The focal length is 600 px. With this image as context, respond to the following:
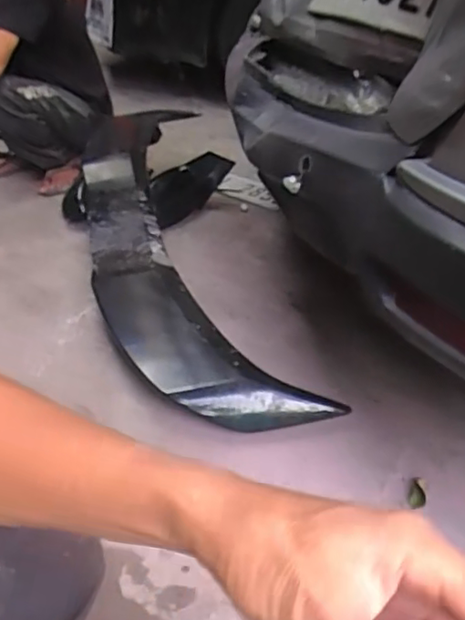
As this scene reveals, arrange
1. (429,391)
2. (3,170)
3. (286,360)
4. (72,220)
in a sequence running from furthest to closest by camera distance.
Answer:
1. (3,170)
2. (72,220)
3. (286,360)
4. (429,391)

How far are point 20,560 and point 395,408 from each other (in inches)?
27.25

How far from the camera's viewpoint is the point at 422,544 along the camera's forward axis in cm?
24.8

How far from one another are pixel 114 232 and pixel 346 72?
0.657 m

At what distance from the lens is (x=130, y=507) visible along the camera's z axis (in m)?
0.295

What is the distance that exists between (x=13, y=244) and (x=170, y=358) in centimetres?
71.2

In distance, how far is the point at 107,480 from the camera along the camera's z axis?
29.9cm

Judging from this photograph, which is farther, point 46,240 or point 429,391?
point 46,240

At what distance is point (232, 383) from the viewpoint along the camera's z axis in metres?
1.000

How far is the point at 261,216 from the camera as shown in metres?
1.670

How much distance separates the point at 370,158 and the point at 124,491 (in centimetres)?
51.2

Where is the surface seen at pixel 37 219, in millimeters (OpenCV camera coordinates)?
(-540, -253, 1684)

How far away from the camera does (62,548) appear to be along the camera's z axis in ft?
1.708

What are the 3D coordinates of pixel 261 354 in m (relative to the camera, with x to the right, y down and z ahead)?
(0.056, 0.084, 1.166)

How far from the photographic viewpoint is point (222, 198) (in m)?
1.739

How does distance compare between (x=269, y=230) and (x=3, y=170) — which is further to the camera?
(x=3, y=170)

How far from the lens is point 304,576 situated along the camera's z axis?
0.787ft

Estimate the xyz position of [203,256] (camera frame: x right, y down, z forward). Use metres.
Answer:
(-0.068, -0.127, 1.432)

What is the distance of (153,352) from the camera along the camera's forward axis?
109.8cm

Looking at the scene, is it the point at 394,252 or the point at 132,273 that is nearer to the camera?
the point at 394,252

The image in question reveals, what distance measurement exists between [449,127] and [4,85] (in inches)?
52.16

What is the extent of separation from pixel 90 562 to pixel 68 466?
0.275m

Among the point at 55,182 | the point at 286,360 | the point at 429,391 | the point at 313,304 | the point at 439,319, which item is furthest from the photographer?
the point at 55,182
